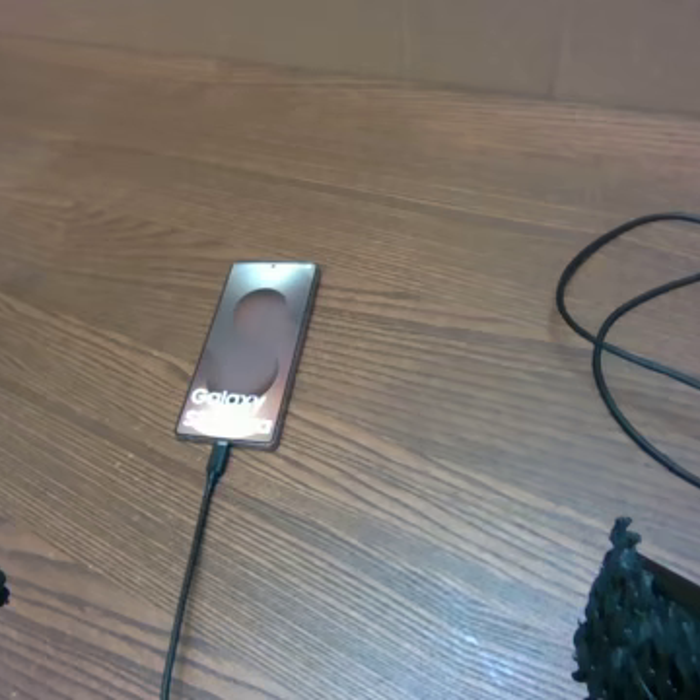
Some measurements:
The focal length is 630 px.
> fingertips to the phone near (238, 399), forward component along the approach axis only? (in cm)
~33.0 centimetres
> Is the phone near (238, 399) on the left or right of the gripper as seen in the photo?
left
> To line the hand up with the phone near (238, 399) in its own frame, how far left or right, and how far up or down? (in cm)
left 4.0 centimetres, down 15.4 centimetres
